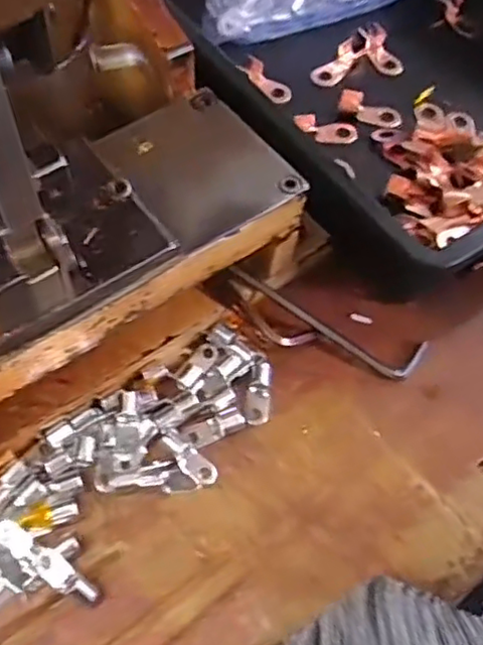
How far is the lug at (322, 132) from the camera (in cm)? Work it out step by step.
Endpoints: (293, 119), (358, 136)
Actual size ≈ 4.4 cm
Size in the image = √((358 - 293)² + (136 - 119)²) = 67 px
Focal length ≈ 640 px
Distance = focal length · actual size / size in the image = 640 · 4.4 / 67 = 42.0 cm
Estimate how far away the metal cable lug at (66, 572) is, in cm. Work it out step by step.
Endpoints: (39, 547), (95, 603)
Actual size ≈ 3.6 cm
Size in the image = √((95 - 39)² + (603 - 547)²) = 79 px
Distance = focal length · actual size / size in the image = 640 · 3.6 / 79 = 29.2 cm
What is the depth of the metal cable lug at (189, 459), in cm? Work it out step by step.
Endpoints: (161, 436), (214, 483)
Actual size ≈ 3.5 cm
Size in the image = √((214 - 161)² + (483 - 436)²) = 71 px
Distance = focal length · actual size / size in the image = 640 · 3.5 / 71 = 31.5 cm
